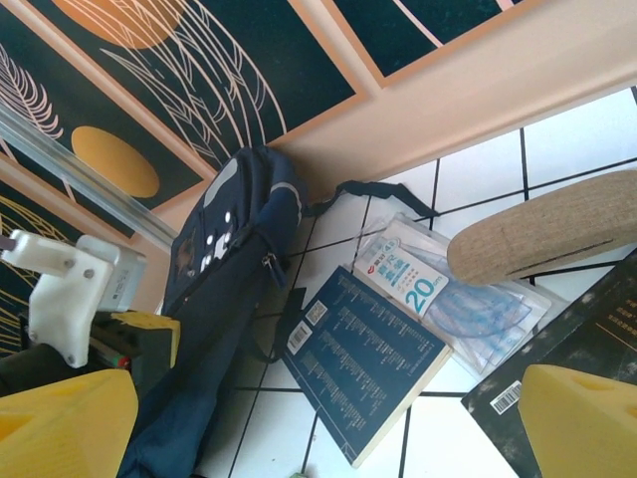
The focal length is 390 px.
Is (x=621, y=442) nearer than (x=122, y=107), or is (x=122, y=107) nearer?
(x=621, y=442)

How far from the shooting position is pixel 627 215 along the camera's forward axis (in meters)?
0.270

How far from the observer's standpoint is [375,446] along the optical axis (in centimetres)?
32.1

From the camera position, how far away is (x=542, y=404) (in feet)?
0.275

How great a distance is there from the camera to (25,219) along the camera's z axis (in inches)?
27.97

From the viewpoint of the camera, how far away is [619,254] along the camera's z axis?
0.288m

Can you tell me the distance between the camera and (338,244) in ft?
1.727

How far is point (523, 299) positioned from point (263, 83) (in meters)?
0.412

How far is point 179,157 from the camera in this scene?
0.692m

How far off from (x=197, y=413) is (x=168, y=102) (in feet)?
1.471

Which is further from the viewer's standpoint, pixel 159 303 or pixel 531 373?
pixel 159 303

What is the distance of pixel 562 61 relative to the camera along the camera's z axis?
0.405 meters

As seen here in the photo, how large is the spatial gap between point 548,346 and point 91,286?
302mm

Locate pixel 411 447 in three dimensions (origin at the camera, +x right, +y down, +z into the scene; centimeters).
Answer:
(7.2, 15.8, 30.3)

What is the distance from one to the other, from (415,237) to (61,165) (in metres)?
0.700

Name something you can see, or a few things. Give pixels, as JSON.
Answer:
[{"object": "clear packet", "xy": [468, 299]}]

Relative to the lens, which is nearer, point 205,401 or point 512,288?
point 512,288

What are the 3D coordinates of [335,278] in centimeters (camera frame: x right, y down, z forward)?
(2.1, 4.2, 46.9)
